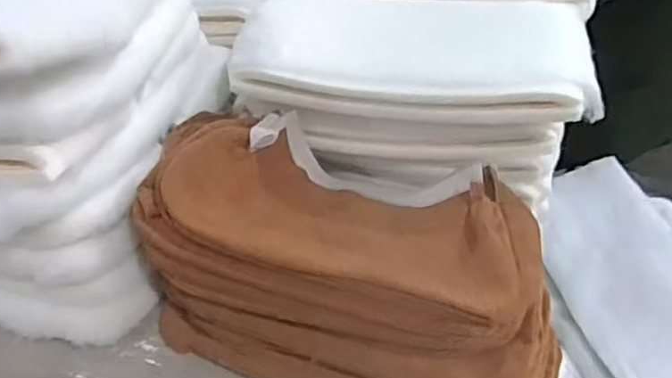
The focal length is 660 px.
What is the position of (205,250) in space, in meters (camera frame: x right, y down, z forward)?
(-0.148, 0.068, 0.735)

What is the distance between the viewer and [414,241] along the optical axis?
818 mm

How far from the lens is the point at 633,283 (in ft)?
4.339

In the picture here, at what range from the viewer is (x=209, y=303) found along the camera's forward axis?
78.4 centimetres

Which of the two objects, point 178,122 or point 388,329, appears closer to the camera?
point 388,329

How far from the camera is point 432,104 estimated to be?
867 mm

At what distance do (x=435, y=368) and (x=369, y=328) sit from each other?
8.8cm

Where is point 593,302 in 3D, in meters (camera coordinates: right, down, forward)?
(0.492, 0.215, 1.316)

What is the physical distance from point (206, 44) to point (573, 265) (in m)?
0.871

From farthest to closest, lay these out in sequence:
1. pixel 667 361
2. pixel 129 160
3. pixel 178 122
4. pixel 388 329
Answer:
pixel 667 361 > pixel 178 122 > pixel 129 160 > pixel 388 329

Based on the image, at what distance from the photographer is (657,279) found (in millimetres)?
1316

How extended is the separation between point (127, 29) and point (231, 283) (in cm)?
31.3

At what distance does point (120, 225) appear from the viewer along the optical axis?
0.805 metres

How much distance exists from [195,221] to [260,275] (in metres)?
0.105

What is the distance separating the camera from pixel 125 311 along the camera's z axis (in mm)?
857

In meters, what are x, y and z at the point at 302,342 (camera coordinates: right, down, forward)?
(-0.040, 0.175, 0.763)

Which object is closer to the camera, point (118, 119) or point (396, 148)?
point (118, 119)

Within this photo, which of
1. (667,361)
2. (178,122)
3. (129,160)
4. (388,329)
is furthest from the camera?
(667,361)

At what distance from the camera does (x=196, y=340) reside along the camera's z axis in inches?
32.94

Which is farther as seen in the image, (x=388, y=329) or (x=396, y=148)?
(x=396, y=148)

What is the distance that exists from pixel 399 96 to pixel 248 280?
12.49 inches

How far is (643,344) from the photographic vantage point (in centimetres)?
122.6

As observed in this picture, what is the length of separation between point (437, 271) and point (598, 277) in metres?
0.708
